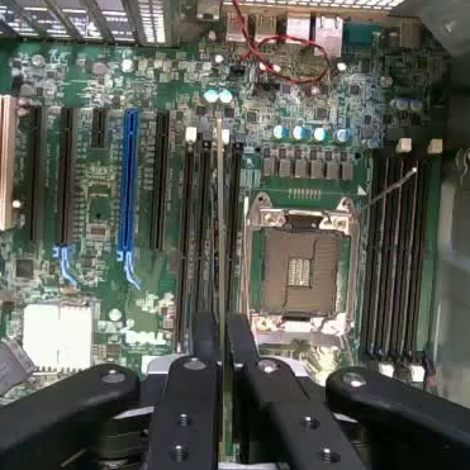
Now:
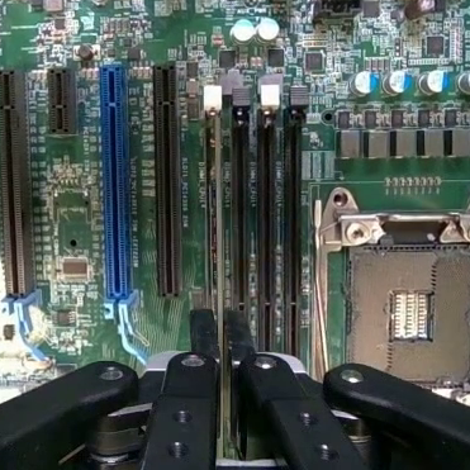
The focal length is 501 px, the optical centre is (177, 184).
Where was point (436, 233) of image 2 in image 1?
[316, 223]
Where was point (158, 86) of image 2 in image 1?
[159, 124]
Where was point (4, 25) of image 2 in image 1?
[66, 79]
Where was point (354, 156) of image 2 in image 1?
[271, 174]
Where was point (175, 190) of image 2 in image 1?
[164, 187]
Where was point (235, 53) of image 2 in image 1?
[205, 108]
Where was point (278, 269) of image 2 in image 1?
[223, 239]
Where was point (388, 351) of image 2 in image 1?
[285, 293]
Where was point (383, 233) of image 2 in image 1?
[285, 221]
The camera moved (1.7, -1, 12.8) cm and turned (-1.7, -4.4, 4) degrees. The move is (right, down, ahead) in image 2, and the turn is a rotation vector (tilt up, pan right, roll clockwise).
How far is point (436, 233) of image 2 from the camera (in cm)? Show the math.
Match in image 1: (316, 223)
Lens distortion: small
With the camera's turn undone = (316, 223) rotated by (1.7, 4.4, -4) degrees = (360, 197)
Shift in x = 360 - 436 = -76 px
Pixels from centre = 360 - 177 = 183 px
Depth = (focal length * move right - pixels from centre * move ahead) / shift = (501 * 1.7 - 183 * 12.8) / (-76) = (851.7 - 2342.4) / (-76) = -1490.7 / (-76) = 19.6 cm
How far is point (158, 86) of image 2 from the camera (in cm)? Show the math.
Match in image 1: (159, 124)
Lens distortion: small
With the camera's turn undone = (159, 124) rotated by (1.7, 4.4, -4) degrees = (193, 109)
Shift in x = 193 - 158 = 35 px
Pixels from centre = 193 - 177 = 16 px
Depth = (focal length * move right - pixels from centre * move ahead) / shift = (501 * 1.7 - 16 * 12.8) / 35 = (851.7 - 204.8) / 35 = 646.9 / 35 = 18.5 cm
